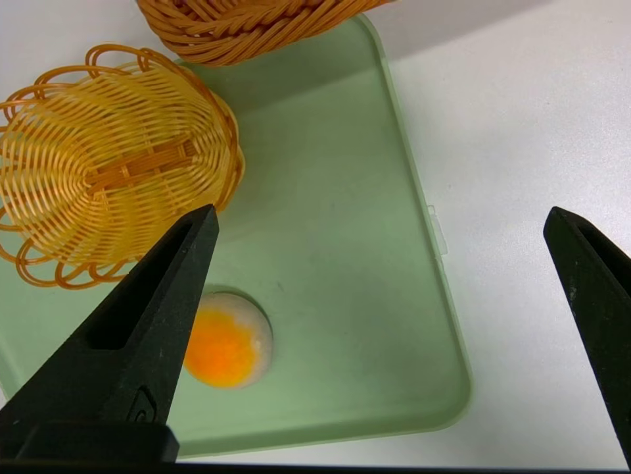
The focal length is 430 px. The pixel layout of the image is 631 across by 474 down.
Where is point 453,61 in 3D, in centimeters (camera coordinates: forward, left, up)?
(23.0, -7.6, 9.7)

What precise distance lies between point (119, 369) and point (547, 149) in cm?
23.3

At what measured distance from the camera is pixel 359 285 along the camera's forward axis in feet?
0.898

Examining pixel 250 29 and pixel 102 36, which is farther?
pixel 102 36

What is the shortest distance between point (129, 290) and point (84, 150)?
0.783 feet

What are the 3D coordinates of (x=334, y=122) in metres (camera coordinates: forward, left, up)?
(0.255, -0.012, 0.068)

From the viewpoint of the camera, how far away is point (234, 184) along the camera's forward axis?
0.761 ft

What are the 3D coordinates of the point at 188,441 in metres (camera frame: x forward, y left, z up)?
(0.346, 0.101, -0.164)

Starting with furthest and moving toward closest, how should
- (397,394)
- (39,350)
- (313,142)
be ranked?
(39,350)
(397,394)
(313,142)

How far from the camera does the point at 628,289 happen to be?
0.277 feet

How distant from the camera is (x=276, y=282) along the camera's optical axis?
29.0 centimetres

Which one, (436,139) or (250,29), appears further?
(436,139)

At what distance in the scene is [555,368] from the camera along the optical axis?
25.2 centimetres

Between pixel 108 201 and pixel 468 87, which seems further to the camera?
pixel 108 201

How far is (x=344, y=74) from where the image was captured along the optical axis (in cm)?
24.7

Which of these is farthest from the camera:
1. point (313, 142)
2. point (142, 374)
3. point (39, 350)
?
point (39, 350)

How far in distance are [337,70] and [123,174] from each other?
15.3 centimetres

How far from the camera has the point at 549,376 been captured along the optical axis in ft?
0.834

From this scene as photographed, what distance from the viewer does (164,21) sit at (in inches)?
7.03

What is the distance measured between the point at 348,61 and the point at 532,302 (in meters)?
0.179

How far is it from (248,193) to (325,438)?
0.183 metres

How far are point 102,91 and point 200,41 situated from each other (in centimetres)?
10.6

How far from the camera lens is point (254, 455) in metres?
0.336
